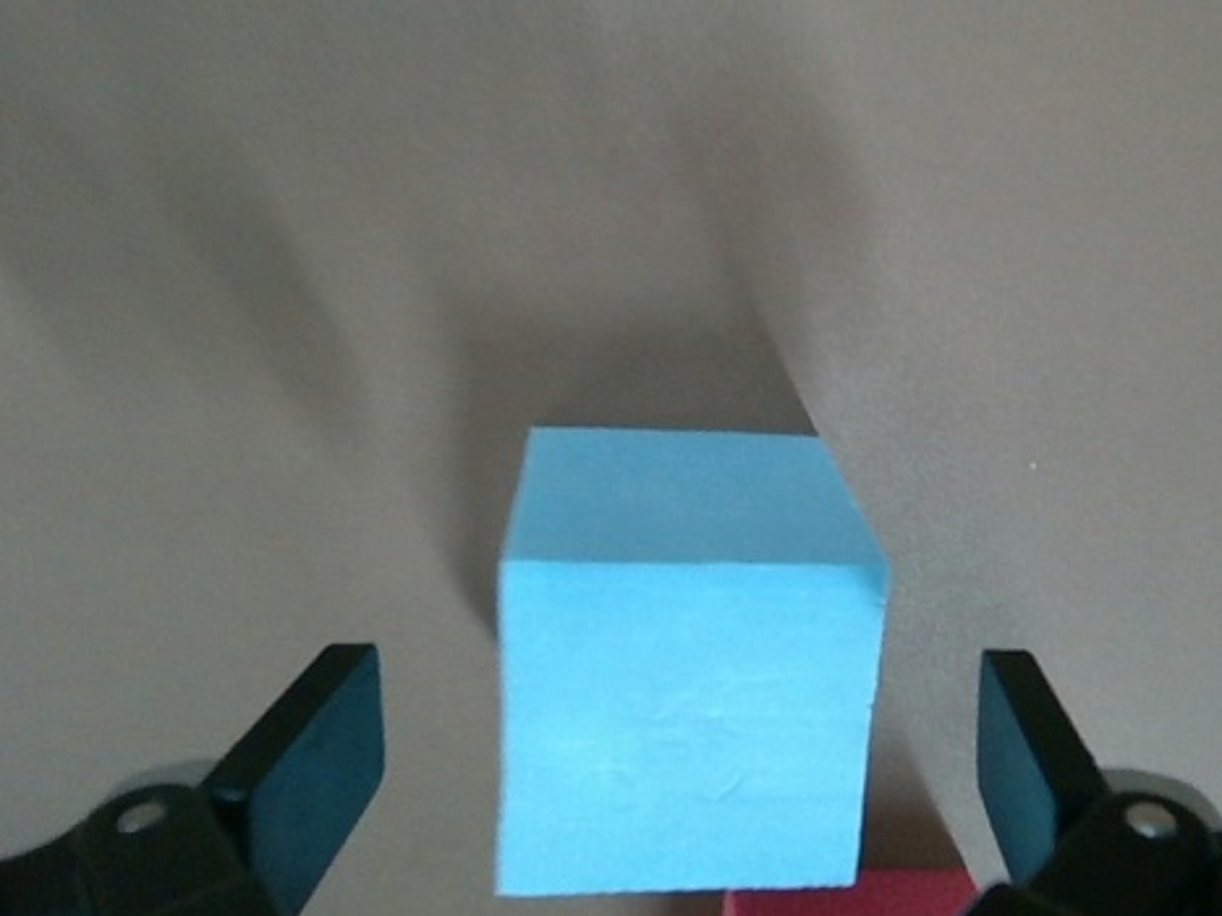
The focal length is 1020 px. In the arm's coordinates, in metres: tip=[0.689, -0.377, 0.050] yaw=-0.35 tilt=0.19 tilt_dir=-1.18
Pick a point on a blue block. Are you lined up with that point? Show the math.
Blue block: pixel (692, 587)
Spot straight below the gripper: (679, 706)
Error right in the picture ≈ 0.002 m
Error up in the picture ≈ 0.024 m
Picture right, in the arm's axes = (cos(yaw), sin(yaw)) = (cos(-0.35), sin(-0.35)) = (0.939, -0.343)
Picture up, in the arm's axes = (-sin(yaw), cos(yaw)) = (0.343, 0.939)
Move = error right · picture right + error up · picture up = 0.002 · (0.939, -0.343) + 0.024 · (0.343, 0.939) = (0.010, 0.022) m
New position = tip + move = (0.689, -0.377) + (0.010, 0.022) = (0.699, -0.355) m
Length of the move = √(0.010² + 0.022²) = 0.024 m
Lined up (within 0.02 m)? 0.024 ≥ 0.02, so no
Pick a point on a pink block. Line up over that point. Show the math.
Pink block: pixel (888, 901)
Spot straight below the gripper: (679, 706)
Error right in the picture ≈ 0.049 m
Error up in the picture ≈ -0.088 m
Picture right, in the arm's axes = (cos(yaw), sin(yaw)) = (cos(-0.35), sin(-0.35)) = (0.939, -0.343)
Picture up, in the arm's axes = (-sin(yaw), cos(yaw)) = (0.343, 0.939)
Move = error right · picture right + error up · picture up = 0.049 · (0.939, -0.343) + (-0.088) · (0.343, 0.939) = (0.016, -0.099) m
New position = tip + move = (0.689, -0.377) + (0.016, -0.099) = (0.705, -0.476) m
Length of the move = √(0.016² + (-0.099)²) = 0.100 m
Already lined up (within 0.02 m)? 0.100 ≥ 0.02, so no
